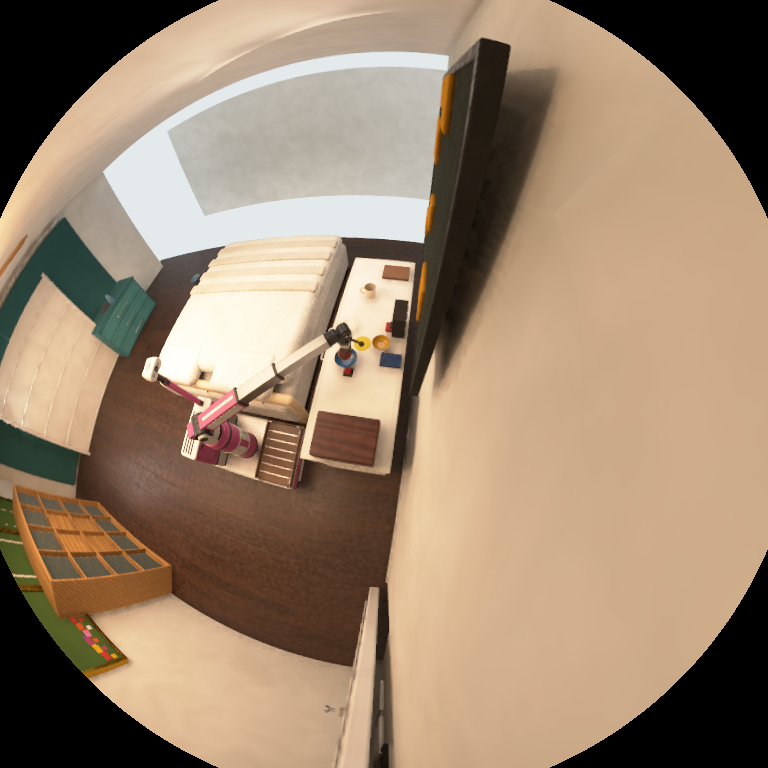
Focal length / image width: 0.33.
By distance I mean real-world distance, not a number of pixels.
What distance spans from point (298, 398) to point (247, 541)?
149.7 centimetres

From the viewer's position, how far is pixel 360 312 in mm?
1811

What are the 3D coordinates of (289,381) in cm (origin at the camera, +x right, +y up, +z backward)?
(-72.3, 1.9, -183.8)

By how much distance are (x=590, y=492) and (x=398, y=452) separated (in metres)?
2.114

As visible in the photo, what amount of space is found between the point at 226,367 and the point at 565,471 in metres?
2.084

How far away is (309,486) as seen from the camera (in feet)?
6.709

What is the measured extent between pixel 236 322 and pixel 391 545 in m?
2.345

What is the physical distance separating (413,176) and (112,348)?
609.1cm

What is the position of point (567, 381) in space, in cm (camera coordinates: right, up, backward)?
(16.2, 0.2, -18.2)

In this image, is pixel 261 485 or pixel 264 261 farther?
pixel 264 261

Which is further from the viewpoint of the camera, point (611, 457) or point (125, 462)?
point (125, 462)

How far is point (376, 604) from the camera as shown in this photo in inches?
51.61

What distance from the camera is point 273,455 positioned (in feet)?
6.211

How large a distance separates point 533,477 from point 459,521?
10.08 inches

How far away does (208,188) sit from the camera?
3.563 meters

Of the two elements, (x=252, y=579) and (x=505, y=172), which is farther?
(x=252, y=579)

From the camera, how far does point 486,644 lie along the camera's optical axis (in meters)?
0.163

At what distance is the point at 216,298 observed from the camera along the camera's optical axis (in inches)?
80.39

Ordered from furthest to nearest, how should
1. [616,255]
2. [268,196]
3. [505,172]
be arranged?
[268,196], [505,172], [616,255]

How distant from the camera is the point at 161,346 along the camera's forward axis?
267.8 cm

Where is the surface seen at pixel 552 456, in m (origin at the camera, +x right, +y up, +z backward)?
(0.153, -0.066, -0.187)

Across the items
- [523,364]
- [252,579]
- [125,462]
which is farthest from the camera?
[125,462]

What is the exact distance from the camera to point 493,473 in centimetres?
31.4
